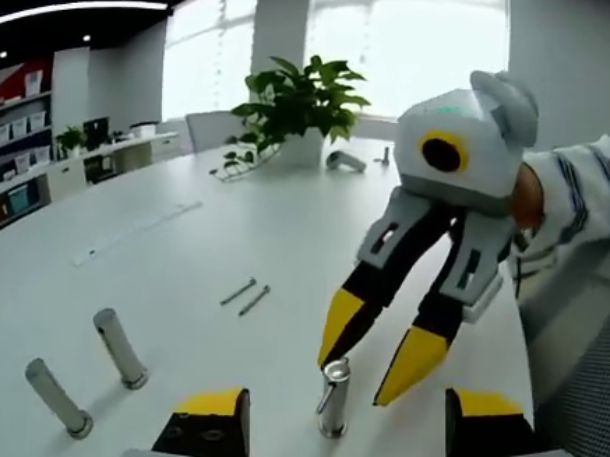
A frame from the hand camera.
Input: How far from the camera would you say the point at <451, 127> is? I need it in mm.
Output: 131
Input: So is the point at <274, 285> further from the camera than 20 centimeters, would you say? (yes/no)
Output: yes
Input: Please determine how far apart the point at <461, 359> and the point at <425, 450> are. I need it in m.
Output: 0.098
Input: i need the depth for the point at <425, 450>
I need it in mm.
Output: 138
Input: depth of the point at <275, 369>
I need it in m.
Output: 0.211
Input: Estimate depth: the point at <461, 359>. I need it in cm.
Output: 21.0
